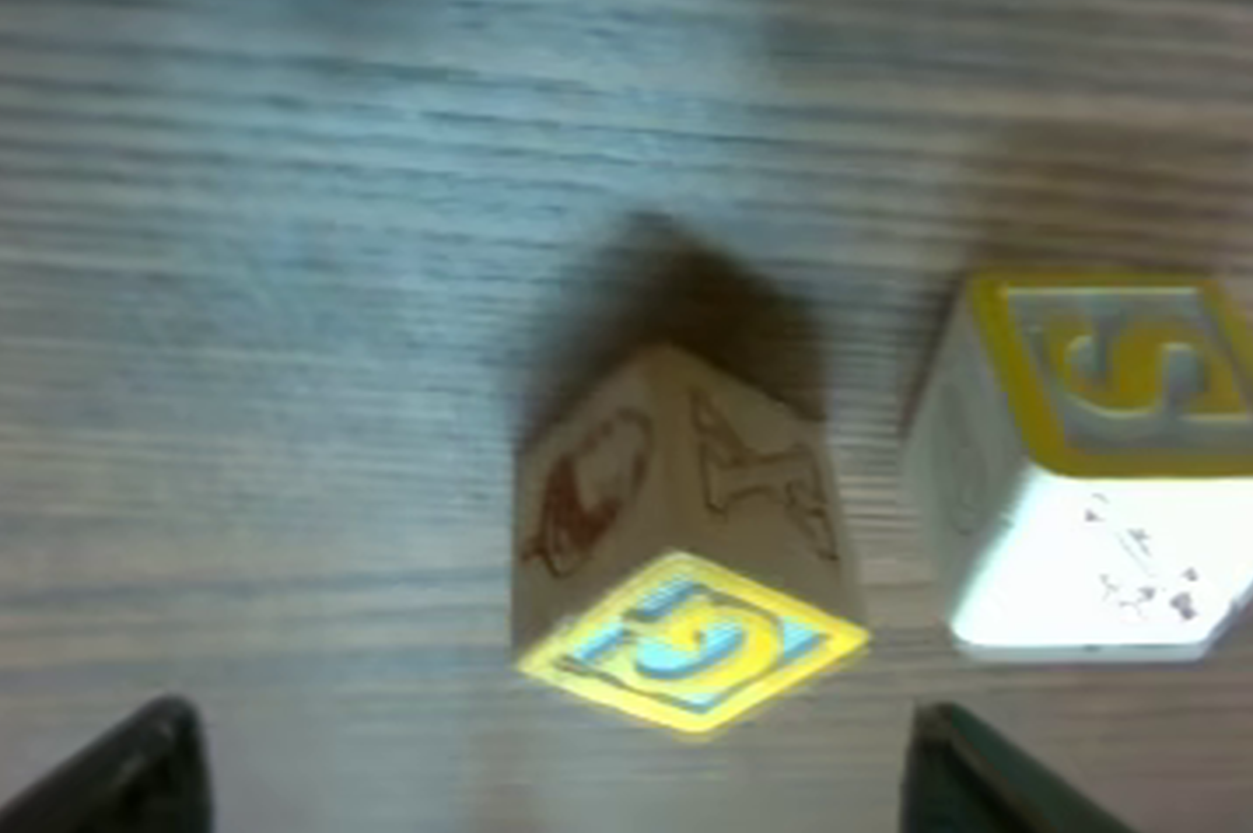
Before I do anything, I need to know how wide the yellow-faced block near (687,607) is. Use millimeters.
39 mm
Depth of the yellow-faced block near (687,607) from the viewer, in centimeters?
12 cm
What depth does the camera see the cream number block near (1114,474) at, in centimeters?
11 cm
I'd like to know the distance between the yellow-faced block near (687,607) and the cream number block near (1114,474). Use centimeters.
4 cm
